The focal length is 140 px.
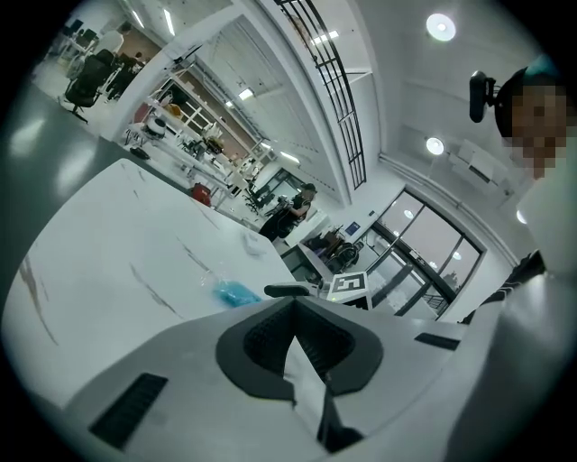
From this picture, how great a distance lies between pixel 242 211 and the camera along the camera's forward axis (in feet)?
13.41

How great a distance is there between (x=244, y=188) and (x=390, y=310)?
225.11 inches

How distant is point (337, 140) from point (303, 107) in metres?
1.01

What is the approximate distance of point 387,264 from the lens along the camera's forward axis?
3534 mm

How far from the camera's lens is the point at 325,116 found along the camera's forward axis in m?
2.06

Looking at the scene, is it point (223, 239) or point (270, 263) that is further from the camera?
point (270, 263)

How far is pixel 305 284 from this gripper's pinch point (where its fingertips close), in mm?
176

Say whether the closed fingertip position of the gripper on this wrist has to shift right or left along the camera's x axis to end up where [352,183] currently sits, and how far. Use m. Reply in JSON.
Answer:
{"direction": "right", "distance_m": 1.855}

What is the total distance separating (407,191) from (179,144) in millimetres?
7606

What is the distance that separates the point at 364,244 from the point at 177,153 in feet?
16.45

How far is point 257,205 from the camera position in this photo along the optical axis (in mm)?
5432

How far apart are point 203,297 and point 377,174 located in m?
5.68

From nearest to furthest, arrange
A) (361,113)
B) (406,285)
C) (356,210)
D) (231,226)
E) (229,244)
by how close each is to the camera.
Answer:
(229,244) → (231,226) → (361,113) → (406,285) → (356,210)

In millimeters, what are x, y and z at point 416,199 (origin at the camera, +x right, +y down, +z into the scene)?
(4209, -1026, 3652)

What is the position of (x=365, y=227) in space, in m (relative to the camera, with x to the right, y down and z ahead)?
(2.299, -0.069, 3.982)

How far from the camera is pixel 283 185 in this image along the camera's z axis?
227.50 inches

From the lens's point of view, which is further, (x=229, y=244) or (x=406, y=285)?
(x=406, y=285)

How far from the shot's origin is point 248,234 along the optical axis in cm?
49.1

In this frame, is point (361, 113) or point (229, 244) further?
point (361, 113)

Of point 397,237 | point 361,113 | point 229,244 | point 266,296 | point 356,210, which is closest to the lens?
point 266,296

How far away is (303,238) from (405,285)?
11.144 ft

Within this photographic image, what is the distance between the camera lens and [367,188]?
4.37m

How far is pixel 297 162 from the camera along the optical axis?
14.840ft

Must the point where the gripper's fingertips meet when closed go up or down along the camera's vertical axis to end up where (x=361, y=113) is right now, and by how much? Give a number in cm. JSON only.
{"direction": "up", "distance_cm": 299.1}

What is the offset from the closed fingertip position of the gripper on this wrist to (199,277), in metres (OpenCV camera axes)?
(-0.179, 0.035, 0.109)

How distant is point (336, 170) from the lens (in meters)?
3.20

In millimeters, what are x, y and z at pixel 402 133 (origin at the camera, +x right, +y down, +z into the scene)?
(3545, -3116, 3112)
